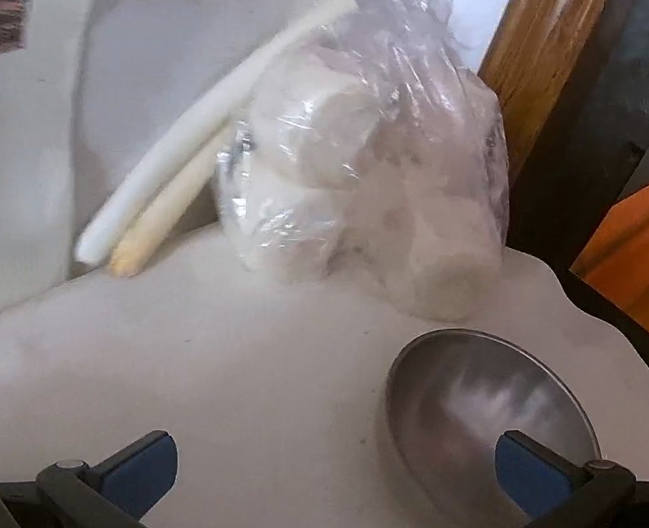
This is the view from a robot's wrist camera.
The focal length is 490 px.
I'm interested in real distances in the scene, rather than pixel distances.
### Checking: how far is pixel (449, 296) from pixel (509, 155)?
199 millimeters

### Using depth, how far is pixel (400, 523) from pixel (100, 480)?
176 millimeters

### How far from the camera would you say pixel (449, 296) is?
324 millimeters

